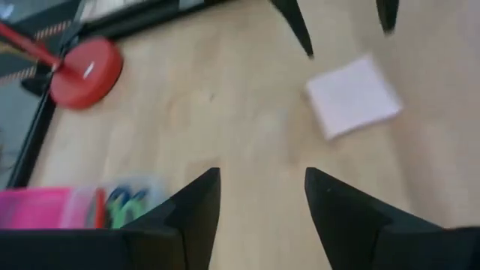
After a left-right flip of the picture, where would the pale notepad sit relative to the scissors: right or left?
Left.
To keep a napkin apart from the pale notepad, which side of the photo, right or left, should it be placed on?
Left.
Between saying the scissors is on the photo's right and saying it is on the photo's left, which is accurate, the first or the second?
The second.
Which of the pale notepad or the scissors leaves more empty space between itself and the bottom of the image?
The pale notepad.
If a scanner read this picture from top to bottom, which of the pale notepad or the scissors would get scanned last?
The scissors.
